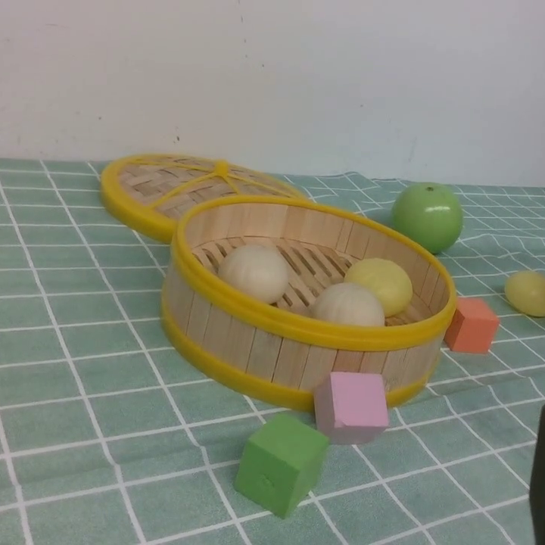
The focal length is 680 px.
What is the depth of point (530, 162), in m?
1.118
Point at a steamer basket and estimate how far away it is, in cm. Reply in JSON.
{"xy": [257, 345], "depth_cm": 42.4}
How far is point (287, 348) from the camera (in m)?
0.420
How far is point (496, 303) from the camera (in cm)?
67.2
